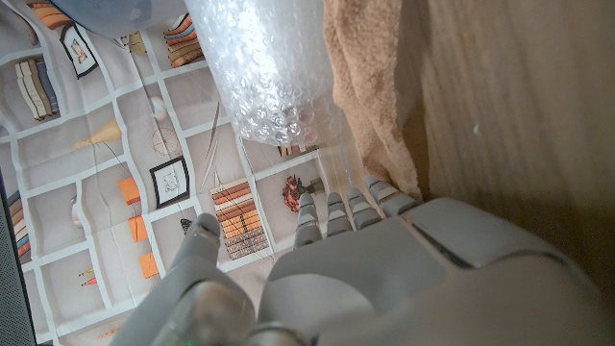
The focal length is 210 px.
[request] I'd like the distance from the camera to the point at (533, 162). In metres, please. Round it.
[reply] Estimated at 0.07 metres.
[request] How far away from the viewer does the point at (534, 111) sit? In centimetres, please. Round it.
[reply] 6 centimetres or so.
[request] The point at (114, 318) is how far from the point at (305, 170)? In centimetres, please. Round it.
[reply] Approximately 62 centimetres.
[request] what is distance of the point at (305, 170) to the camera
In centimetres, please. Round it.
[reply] It's roughly 60 centimetres from the lens.
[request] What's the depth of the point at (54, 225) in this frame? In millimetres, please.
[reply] Roughly 582 millimetres.
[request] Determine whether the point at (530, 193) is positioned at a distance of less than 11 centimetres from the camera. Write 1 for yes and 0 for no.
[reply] 1
